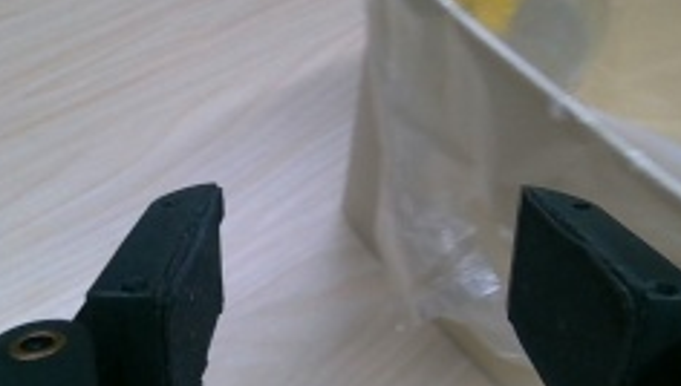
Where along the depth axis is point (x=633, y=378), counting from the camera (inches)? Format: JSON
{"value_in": 2.9}
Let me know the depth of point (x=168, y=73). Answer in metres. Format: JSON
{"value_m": 0.333}
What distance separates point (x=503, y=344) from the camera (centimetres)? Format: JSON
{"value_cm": 19.6}
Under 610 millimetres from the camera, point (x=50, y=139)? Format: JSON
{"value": true}
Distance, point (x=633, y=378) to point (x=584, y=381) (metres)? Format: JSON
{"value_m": 0.009}
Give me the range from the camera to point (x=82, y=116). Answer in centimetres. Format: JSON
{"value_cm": 31.0}
